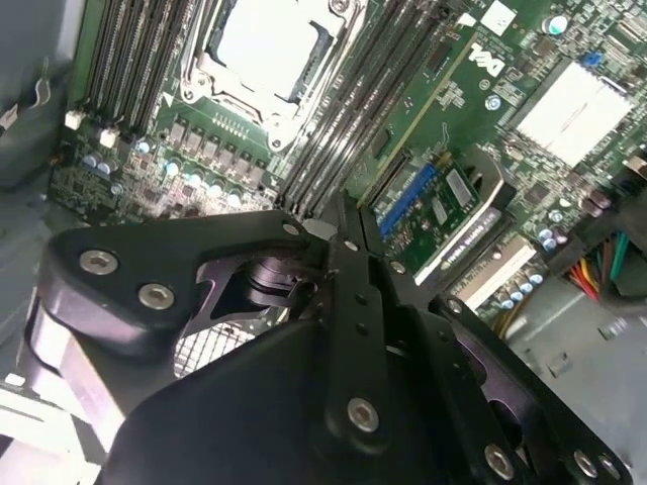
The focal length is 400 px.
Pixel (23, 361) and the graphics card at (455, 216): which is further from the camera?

the graphics card at (455, 216)

